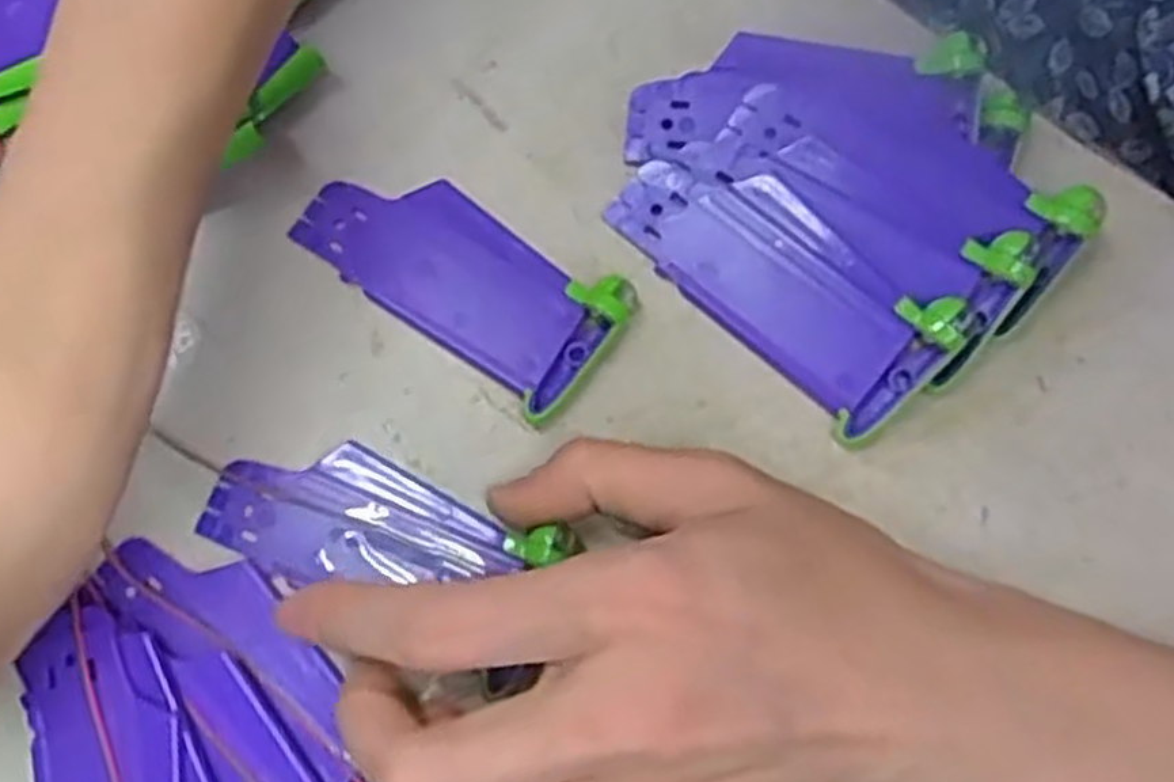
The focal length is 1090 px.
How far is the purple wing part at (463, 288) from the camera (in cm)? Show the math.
Endpoints: (324, 186), (584, 381)
True size ~ 8.7 cm
Size in the image = sqrt((584 - 324)**2 + (381 - 186)**2) = 325 px
Depth = focal length * true size / size in the image = 1090 * 8.7 / 325 = 29.2 cm
